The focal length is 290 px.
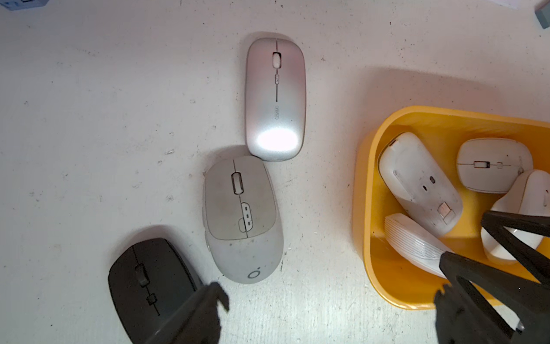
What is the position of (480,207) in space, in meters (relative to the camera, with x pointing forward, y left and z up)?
(0.308, -0.239, -0.040)

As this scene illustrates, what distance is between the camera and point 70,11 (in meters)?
0.275

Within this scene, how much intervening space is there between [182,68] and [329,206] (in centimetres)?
18.9

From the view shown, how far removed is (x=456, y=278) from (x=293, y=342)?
0.548ft

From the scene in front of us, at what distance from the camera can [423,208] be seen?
0.928 ft

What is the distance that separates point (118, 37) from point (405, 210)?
31.7 cm

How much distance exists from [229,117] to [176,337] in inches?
8.86

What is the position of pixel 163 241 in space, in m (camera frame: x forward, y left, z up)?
(0.278, 0.091, -0.053)

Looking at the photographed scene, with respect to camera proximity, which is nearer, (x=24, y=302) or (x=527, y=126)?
(x=527, y=126)

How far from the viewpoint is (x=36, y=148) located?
0.916 ft

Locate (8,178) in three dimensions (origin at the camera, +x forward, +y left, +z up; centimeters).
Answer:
(27.9, 20.8, -0.2)

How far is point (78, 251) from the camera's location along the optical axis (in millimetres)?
287

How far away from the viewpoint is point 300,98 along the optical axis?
27.3 cm

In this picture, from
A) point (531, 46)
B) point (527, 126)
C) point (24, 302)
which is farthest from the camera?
point (531, 46)

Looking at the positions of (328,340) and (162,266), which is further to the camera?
(328,340)

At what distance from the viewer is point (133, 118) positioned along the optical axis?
283mm

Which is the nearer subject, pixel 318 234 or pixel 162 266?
pixel 162 266

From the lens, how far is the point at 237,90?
289 millimetres

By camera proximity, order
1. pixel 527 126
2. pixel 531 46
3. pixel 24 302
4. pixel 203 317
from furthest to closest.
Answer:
pixel 531 46 → pixel 24 302 → pixel 527 126 → pixel 203 317

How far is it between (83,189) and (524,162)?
43.0 centimetres

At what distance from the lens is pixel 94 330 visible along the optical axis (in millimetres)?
291

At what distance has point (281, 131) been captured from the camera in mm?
273

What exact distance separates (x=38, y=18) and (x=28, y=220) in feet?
0.516
